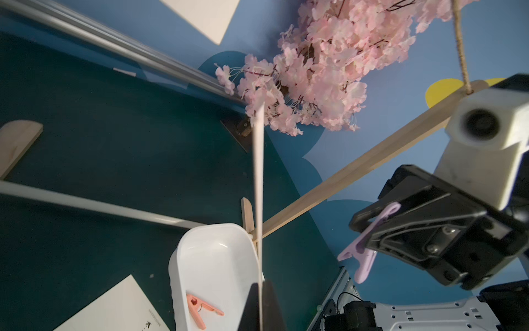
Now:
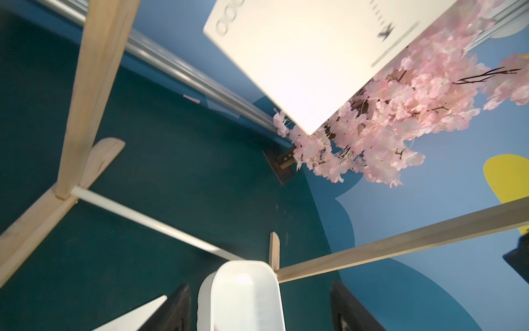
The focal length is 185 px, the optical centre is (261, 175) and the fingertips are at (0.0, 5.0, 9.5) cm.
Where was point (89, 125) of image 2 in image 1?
out of view
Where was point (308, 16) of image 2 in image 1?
out of view
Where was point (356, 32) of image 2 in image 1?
out of view
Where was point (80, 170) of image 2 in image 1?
out of view
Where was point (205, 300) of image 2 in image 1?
[174, 271]
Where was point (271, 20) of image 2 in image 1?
out of view
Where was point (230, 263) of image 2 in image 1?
[193, 230]
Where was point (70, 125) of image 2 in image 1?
out of view
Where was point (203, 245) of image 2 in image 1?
[164, 219]
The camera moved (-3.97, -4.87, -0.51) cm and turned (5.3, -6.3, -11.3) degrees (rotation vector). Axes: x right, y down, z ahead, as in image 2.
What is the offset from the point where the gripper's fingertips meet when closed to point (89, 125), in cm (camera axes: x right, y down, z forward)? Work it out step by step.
Match in image 1: out of view, so can't triangulate
Depth by eye: about 15.3 cm
Right of the camera: about -14.3 cm
Down from the camera: about -3.9 cm
Offset = (right, down, depth) - fingertips = (-14.3, -3.9, 15.3) - (0.0, 5.0, 9.5) = (-14.3, -8.9, 5.8) cm
Would closing now pinch that exact spot? no
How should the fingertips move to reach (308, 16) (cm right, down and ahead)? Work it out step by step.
Match in image 1: out of view, so can't triangulate
Depth by eye: about 10.7 cm
Right of the camera: about 2.7 cm
Down from the camera: about -8.6 cm
Offset = (right, down, depth) - fingertips = (2.7, -8.6, 10.7) - (0.0, 5.0, 9.5) = (2.7, -13.6, 1.2) cm
Would closing now pinch that exact spot? no
